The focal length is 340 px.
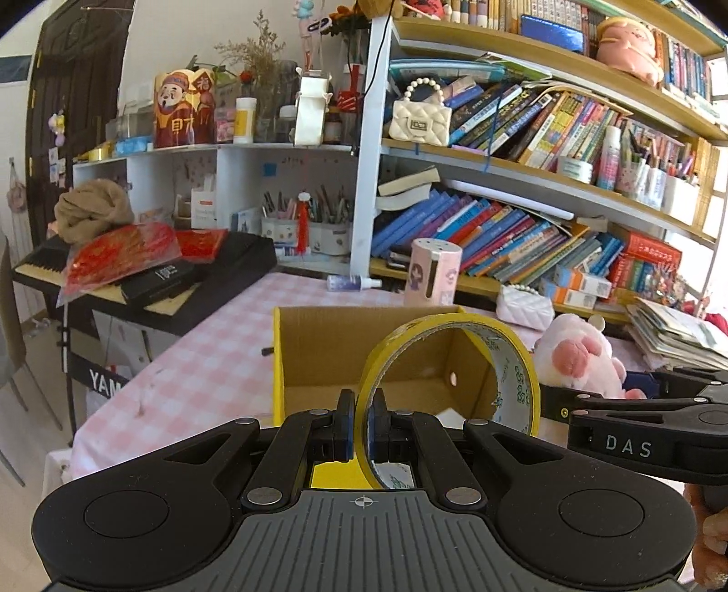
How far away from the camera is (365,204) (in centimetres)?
69.3

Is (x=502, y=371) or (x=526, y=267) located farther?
(x=526, y=267)

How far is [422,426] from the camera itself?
9.1 cm

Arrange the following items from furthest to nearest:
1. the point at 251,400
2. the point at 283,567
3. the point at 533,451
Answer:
the point at 251,400 > the point at 533,451 > the point at 283,567

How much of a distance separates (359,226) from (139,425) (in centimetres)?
56.7

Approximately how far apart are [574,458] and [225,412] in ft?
1.284

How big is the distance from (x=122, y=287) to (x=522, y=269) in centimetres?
88.9

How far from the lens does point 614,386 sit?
0.153m

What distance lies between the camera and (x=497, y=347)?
136mm

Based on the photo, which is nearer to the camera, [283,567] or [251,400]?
[283,567]

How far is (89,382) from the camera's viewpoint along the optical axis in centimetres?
90.9

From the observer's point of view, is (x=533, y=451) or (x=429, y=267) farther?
(x=429, y=267)

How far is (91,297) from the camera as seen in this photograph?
57.4 cm

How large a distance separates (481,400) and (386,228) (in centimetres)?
52.0

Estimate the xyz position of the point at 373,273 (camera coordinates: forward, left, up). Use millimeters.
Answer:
(777, -16, 95)

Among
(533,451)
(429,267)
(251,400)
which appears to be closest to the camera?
(533,451)

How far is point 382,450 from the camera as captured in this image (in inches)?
3.75

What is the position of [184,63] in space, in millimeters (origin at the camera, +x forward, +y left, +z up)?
(830, 645, 893)

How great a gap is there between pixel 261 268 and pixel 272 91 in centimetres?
48.0

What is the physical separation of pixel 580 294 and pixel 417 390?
520 millimetres

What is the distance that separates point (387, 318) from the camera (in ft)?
1.375

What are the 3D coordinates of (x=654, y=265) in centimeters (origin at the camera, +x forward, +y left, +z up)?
(63.9, -75.0, 12.6)

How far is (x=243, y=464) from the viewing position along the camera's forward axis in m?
0.076
